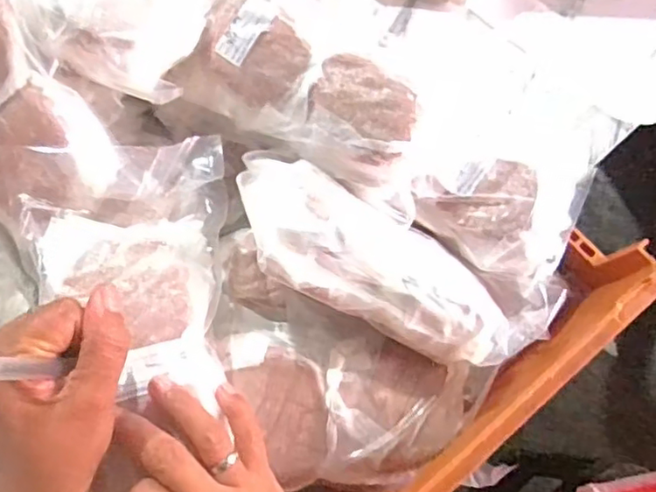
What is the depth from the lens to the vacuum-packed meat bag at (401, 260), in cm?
39.1
